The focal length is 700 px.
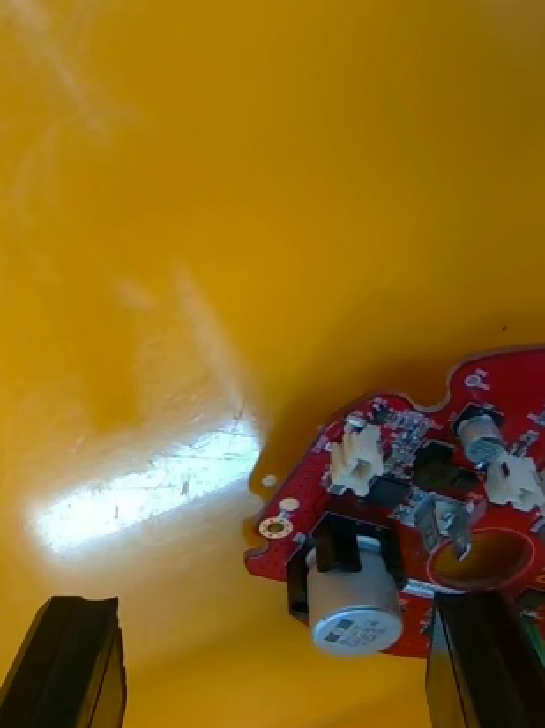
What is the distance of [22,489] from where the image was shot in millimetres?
128

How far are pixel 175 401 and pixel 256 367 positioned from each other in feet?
0.05

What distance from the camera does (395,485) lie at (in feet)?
0.40

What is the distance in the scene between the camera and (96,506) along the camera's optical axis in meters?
0.13

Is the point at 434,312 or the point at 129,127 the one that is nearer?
the point at 129,127

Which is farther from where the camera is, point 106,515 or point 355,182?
point 106,515

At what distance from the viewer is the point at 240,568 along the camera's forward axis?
0.14 meters

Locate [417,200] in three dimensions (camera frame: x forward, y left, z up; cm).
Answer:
(10.6, -2.3, 2.6)

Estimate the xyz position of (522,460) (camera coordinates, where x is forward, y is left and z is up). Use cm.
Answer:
(11.9, -4.2, -1.6)

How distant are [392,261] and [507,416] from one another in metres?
0.03

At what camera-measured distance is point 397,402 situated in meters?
0.11

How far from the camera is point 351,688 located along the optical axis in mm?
167

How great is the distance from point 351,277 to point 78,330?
45 millimetres

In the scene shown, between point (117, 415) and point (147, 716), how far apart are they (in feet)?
0.27

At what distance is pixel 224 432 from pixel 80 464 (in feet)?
0.09

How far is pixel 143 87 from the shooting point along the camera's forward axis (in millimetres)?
94

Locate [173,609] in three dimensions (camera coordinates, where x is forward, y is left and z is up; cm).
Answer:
(14.8, 2.0, -5.0)

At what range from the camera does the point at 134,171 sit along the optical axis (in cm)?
10.0

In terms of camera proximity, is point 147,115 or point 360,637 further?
point 360,637

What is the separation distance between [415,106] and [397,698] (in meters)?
0.14

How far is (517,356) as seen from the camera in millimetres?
107
